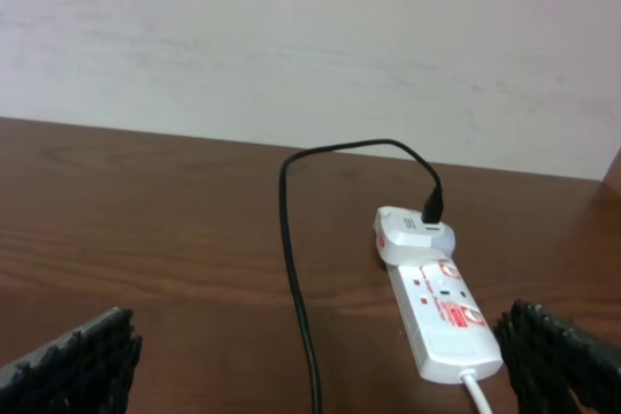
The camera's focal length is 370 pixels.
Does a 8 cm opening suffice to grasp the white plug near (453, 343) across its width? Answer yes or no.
yes
